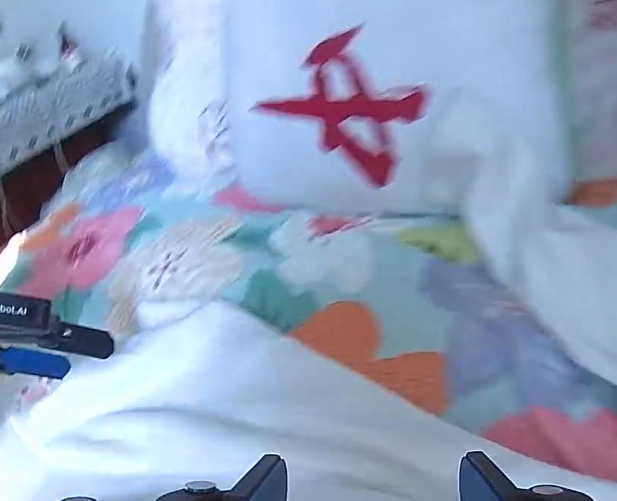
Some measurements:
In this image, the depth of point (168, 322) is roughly 0.414 metres.
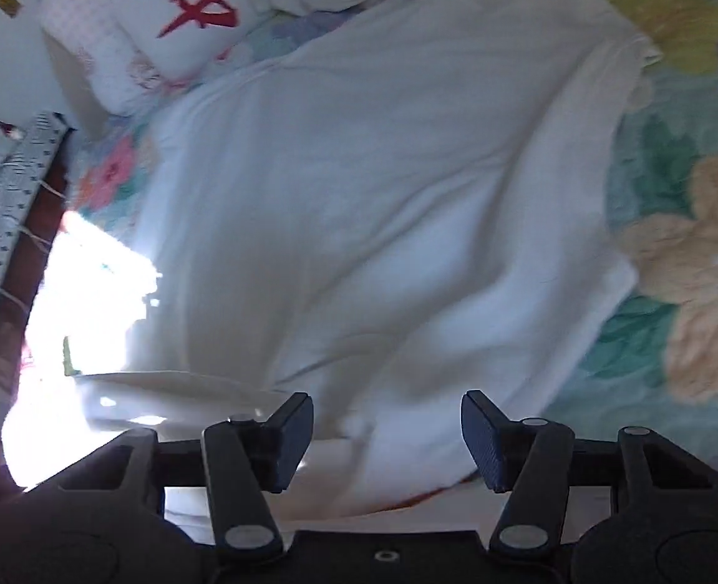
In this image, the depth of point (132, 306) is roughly 0.524 metres.
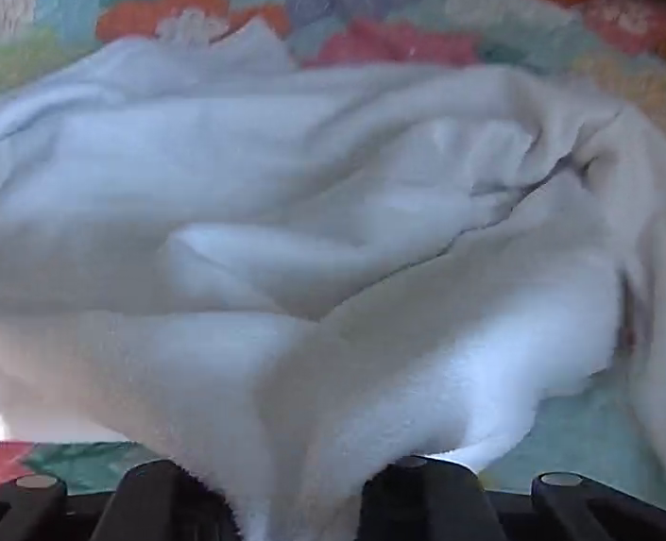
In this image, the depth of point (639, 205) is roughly 0.315 metres.
